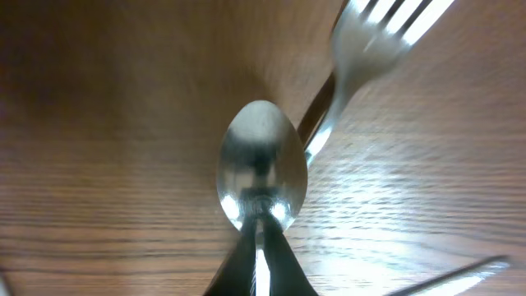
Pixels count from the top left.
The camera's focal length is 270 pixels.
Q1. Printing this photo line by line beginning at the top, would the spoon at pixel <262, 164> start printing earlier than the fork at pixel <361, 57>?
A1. no

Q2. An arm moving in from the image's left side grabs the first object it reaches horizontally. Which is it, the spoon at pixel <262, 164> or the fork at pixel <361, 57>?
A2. the spoon

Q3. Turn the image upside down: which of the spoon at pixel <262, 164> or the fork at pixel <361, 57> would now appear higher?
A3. the spoon

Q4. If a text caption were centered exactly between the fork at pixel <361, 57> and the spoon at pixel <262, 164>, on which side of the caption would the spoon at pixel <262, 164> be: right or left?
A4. left

